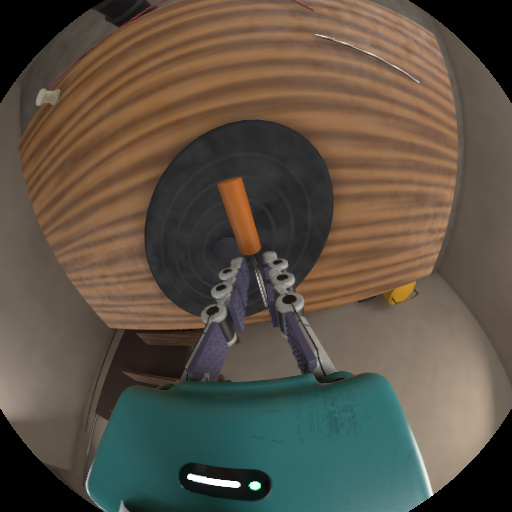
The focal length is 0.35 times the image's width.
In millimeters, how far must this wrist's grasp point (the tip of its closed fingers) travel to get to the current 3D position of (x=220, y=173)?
188

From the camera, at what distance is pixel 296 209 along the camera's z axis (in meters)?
0.294

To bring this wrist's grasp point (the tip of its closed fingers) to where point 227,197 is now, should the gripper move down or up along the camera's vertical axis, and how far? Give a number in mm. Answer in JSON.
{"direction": "up", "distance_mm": 57}

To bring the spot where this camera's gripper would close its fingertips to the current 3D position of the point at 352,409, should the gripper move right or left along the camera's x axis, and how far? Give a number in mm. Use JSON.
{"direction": "right", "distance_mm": 21}

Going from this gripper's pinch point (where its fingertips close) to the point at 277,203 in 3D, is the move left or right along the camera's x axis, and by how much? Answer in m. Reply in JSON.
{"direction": "right", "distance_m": 0.036}

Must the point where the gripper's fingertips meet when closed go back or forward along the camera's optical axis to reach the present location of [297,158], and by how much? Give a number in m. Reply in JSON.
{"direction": "forward", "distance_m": 0.097}

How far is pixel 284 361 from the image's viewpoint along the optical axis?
4.159ft

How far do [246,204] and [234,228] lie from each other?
0.068 feet

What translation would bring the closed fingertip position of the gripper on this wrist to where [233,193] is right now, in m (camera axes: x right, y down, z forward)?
(-0.015, -0.059, -0.031)

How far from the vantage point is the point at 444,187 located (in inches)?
10.67

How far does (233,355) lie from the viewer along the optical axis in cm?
139.6

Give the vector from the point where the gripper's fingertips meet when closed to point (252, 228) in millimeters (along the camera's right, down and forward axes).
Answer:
(-2, -37, -12)

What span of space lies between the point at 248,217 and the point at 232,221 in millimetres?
12

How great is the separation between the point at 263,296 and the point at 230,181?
114 mm

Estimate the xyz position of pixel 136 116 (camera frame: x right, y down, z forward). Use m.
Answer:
(-0.214, -0.250, 0.201)

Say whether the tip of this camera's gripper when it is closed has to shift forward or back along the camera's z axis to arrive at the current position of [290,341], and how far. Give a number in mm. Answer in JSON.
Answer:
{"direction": "back", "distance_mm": 69}

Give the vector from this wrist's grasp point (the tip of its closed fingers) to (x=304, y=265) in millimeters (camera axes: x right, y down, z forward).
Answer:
(100, 4, 211)

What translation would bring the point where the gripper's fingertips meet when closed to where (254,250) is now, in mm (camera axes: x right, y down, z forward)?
(-1, -20, -4)

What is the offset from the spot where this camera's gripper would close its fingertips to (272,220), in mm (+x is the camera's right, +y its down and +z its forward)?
(29, -77, 154)

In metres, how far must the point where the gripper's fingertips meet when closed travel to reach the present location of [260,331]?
1.573
